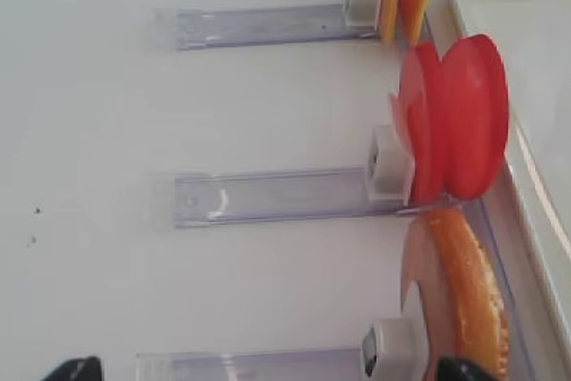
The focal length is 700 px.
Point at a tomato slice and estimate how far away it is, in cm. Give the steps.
Location: (475, 96)
Edges: (472, 36), (479, 195)
Span in the image = √((479 - 472)² + (195 - 36)²) = 159 px
Actual span ≈ 7.8 cm
Distance = focal length × actual span / span in the image = 700 × 7.8 / 159 = 34.3 cm
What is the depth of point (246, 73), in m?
0.46
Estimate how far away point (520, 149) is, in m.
0.41
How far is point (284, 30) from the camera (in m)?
0.48
